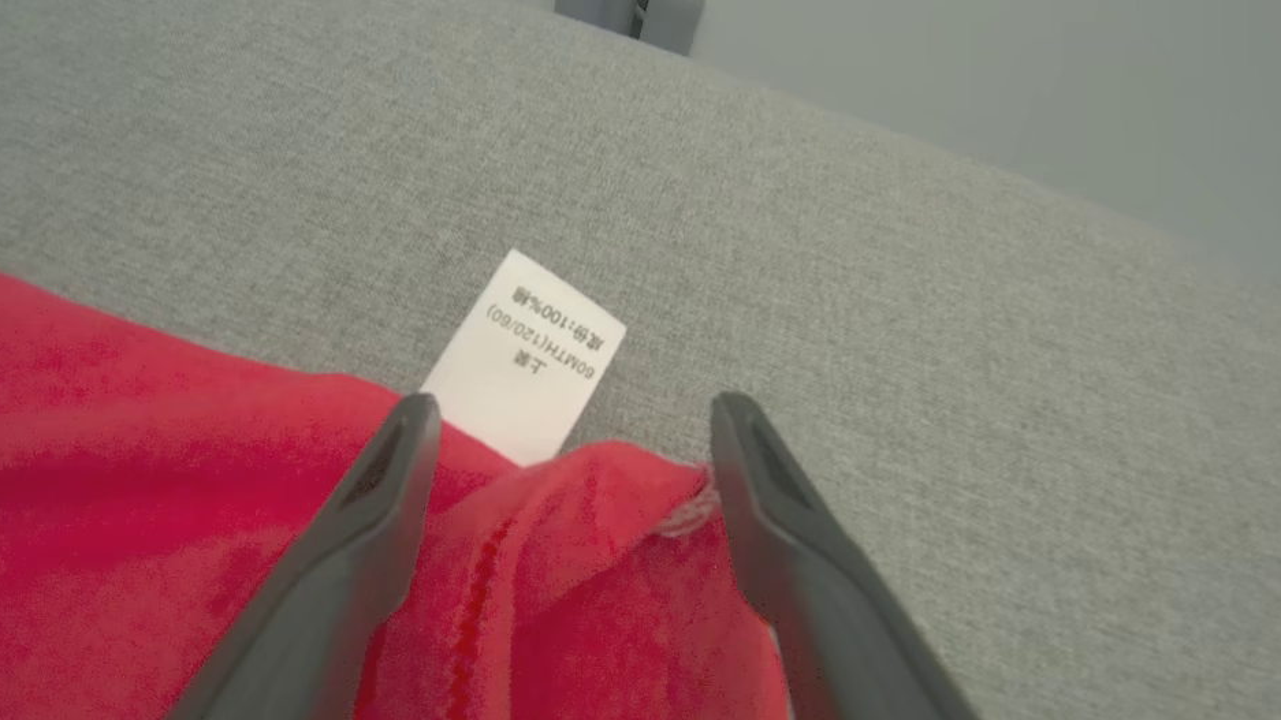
The direction the garment seen at 6,481 must move sideways to be horizontally centred in the image is right.
The white care label seen at 535,344 lies, in relation to the garment seen at 6,481, on the right side of it in the image.
Toward the white care label seen at 535,344, the garment seen at 6,481 must move in the image in this vertical direction: up.
